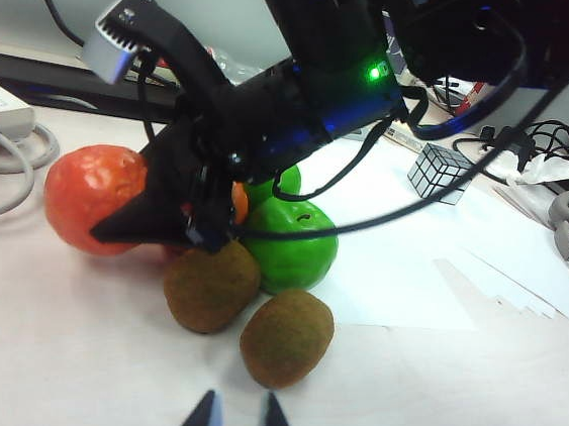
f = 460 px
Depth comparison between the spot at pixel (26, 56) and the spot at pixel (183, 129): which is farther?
The spot at pixel (26, 56)
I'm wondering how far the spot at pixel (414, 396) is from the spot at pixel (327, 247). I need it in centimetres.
12.9 centimeters
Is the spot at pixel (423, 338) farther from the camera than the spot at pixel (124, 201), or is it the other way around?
The spot at pixel (423, 338)
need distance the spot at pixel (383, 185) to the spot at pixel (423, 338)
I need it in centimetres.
26.7 centimeters
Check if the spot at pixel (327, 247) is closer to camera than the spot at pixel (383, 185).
Yes
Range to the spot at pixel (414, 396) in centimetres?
34.7 centimeters
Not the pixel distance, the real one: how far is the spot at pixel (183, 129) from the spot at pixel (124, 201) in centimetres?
5.8 centimeters
